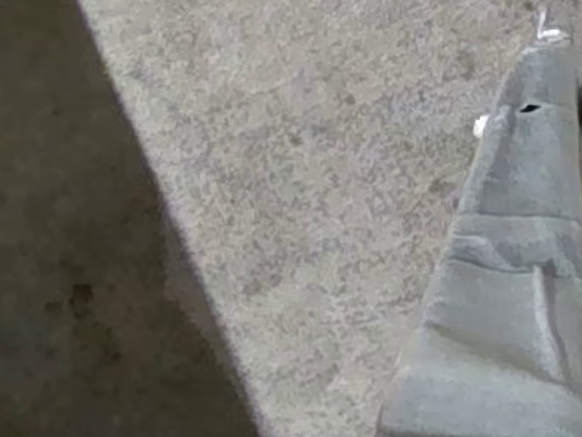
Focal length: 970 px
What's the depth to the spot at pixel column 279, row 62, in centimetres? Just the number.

52.9

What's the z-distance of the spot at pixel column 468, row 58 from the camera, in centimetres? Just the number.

50.5

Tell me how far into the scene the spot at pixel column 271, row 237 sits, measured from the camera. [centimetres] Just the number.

55.6

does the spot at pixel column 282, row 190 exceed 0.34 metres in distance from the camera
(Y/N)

Y

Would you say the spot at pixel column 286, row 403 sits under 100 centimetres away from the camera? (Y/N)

Y

